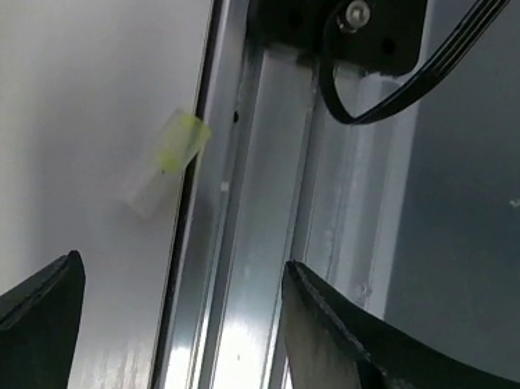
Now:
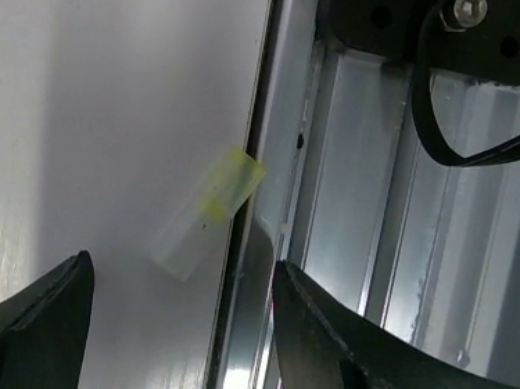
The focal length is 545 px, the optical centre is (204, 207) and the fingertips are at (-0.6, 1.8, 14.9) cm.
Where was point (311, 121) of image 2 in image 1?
[243, 101]
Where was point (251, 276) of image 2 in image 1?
[199, 223]
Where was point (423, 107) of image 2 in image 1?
[330, 85]
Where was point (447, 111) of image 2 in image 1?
[346, 96]
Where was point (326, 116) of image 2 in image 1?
[255, 98]
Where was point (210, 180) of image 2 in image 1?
[167, 137]
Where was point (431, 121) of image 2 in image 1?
[336, 97]
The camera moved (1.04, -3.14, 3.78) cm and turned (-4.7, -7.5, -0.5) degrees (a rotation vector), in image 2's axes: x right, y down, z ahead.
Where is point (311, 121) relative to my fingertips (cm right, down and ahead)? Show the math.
Same point in image 1: (243, 101)
Lens distortion: small
Corrected for the turn = (243, 101) rotated by (4.7, 7.5, 0.5) degrees = (319, 52)
Parallax in y = 52 - 121 = -69 px
Pixels from centre = 52 - 207 = -155 px
Depth = (focal length * move down - pixels from centre * move ahead) / parallax = (545 * (-3.14) - (-155) * 3.78) / (-69) = (-1711.3 - (-585.9)) / (-69) = -1125.4 / (-69) = 16.3 cm
Right of the camera = (x - centre x) * depth / focal length = (311 - 204) * 16.3 / 545 = 3.2 cm
Down from the camera = (y - centre y) * depth / focal length = (121 - 207) * 16.3 / 545 = -2.6 cm
From the fingertips = (right, down, depth) - fingertips = (3.2, -2.6, 16.3) - (-0.6, 1.8, 14.9) = (3.8, -4.4, 1.4) cm
Between the fingers? no
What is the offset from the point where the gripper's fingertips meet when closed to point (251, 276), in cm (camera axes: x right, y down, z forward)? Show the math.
Same point in image 1: (199, 223)
Lens distortion: small
Corrected for the turn = (199, 223) rotated by (4.7, 7.5, 0.5) degrees = (271, 178)
Parallax in y = 178 - 276 = -98 px
Pixels from centre = 178 - 207 = -29 px
Depth = (focal length * move down - pixels from centre * move ahead) / parallax = (545 * (-3.14) - (-29) * 3.78) / (-98) = (-1711.3 - (-109.62)) / (-98) = -1601.68 / (-98) = 16.3 cm
Right of the camera = (x - centre x) * depth / focal length = (251 - 204) * 16.3 / 545 = 1.4 cm
Down from the camera = (y - centre y) * depth / focal length = (276 - 207) * 16.3 / 545 = 2.1 cm
From the fingertips = (right, down, depth) - fingertips = (1.4, 2.1, 16.3) - (-0.6, 1.8, 14.9) = (2.0, 0.3, 1.4) cm
Between the fingers? maybe
